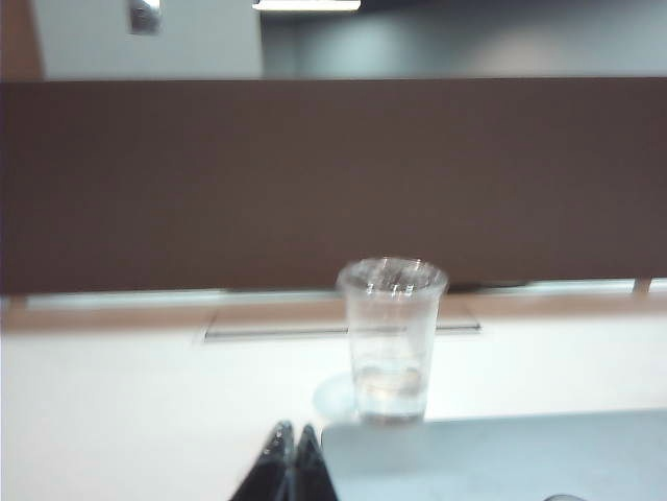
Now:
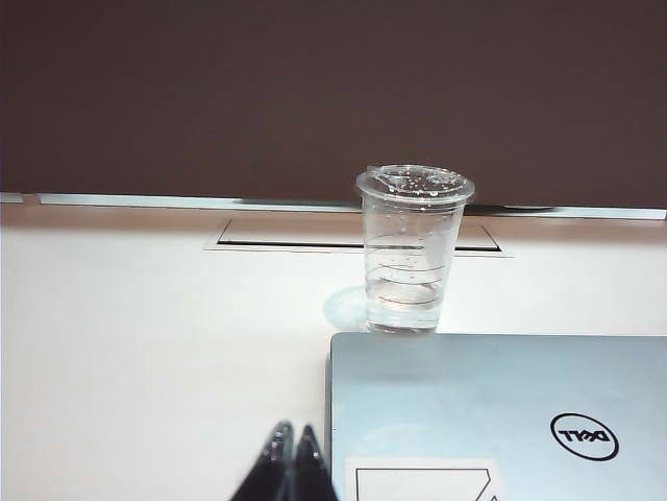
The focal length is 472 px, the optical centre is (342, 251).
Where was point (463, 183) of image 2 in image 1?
[436, 274]
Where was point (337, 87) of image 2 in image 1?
[315, 183]
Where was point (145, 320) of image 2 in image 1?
[134, 424]
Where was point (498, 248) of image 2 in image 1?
[479, 327]
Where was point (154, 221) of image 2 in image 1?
[141, 318]
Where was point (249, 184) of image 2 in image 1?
[235, 275]
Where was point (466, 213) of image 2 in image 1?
[445, 296]
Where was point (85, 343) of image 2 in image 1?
[74, 452]
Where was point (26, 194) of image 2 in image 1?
[16, 298]
